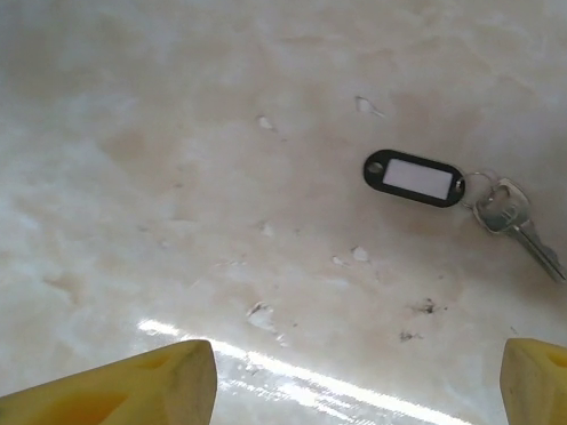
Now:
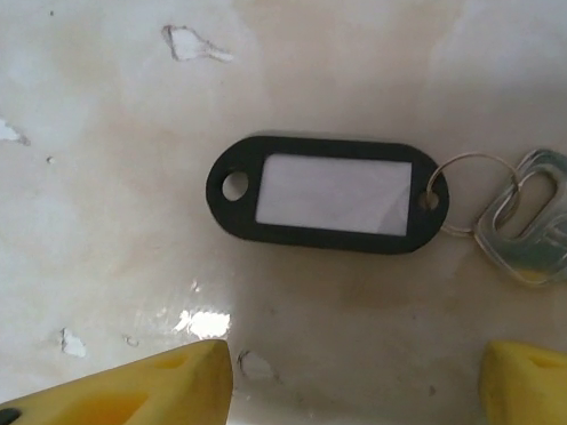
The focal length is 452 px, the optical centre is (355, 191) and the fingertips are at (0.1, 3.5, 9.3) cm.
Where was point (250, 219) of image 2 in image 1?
[380, 181]
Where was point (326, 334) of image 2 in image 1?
[398, 243]
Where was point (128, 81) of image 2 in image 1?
[333, 115]
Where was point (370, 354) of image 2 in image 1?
[416, 256]
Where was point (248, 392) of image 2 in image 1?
[352, 266]
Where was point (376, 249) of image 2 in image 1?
[432, 203]
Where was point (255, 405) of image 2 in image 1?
[354, 272]
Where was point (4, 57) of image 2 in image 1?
[277, 92]
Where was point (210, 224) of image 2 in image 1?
[358, 182]
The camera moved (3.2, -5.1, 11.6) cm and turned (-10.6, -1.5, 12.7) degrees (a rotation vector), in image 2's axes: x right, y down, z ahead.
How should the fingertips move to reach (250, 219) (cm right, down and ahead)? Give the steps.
Match in image 1: (380, 181)
Lens distortion: small
Without the rotation = (380, 181) rotated by (10.6, 1.5, -12.7) degrees = (380, 90)
Parallax in x = 380 - 250 = 130 px
Pixels from centre = 380 - 355 = 25 px
Depth = (focal length * move right - pixels from centre * move ahead) / parallax = (452 * 3.2 - 25 * 11.6) / 130 = (1446.4 - 290) / 130 = 1156.4 / 130 = 8.9 cm
Right of the camera = (x - centre x) * depth / focal length = (250 - 355) * 8.9 / 452 = -2.1 cm
Down from the camera = (y - centre y) * depth / focal length = (219 - 191) * 8.9 / 452 = 0.6 cm
Offset = (right, down, depth) - fingertips = (-2.1, 0.6, 8.9) - (0.1, 3.5, 9.3) = (-2.2, -2.9, -0.4) cm
If I closed now, would that point be between the fingertips? no
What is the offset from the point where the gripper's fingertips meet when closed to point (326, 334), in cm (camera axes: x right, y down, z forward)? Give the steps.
Match in image 1: (398, 243)
Lens distortion: small
Without the rotation = (398, 243) rotated by (10.6, 1.5, -12.7) degrees = (411, 148)
Parallax in y = 148 - 334 = -186 px
Pixels from centre = 148 - 191 = -43 px
Depth = (focal length * move down - pixels from centre * move ahead) / parallax = (452 * (-5.1) - (-43) * 11.6) / (-186) = (-2305.2 - (-498.8)) / (-186) = -1806.4 / (-186) = 9.7 cm
Right of the camera = (x - centre x) * depth / focal length = (326 - 355) * 9.7 / 452 = -0.6 cm
Down from the camera = (y - centre y) * depth / focal length = (334 - 191) * 9.7 / 452 = 3.1 cm
Offset = (right, down, depth) - fingertips = (-0.6, 3.1, 9.7) - (0.1, 3.5, 9.3) = (-0.7, -0.4, 0.4) cm
If I closed now, would that point be between the fingertips? maybe
